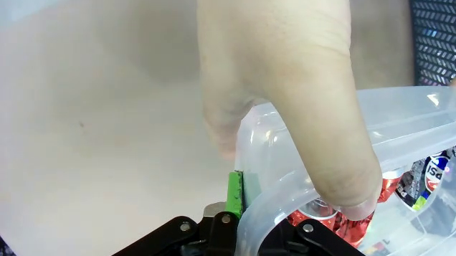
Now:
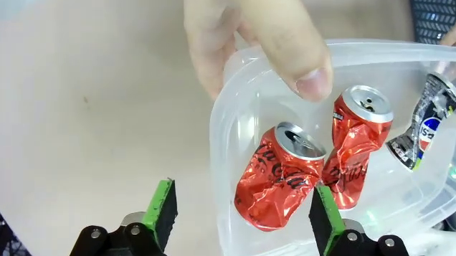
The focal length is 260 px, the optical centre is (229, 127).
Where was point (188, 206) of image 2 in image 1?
hidden
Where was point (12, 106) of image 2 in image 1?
[3, 130]
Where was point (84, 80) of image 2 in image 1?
[78, 105]
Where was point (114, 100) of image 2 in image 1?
[110, 124]
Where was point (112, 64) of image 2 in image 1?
[107, 87]
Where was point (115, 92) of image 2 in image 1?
[112, 117]
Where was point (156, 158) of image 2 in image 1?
[156, 180]
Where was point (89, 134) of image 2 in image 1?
[85, 159]
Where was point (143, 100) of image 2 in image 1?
[141, 125]
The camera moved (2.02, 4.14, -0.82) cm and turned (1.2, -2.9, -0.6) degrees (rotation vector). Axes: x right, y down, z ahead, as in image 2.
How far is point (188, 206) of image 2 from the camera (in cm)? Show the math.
Match in image 1: hidden, so can't triangulate
Depth by eye ≈ 44.7 cm
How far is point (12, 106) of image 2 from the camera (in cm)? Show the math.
Match in image 1: (3, 130)
Lens distortion: too large to triangulate
Depth by eye ≈ 31.3 cm
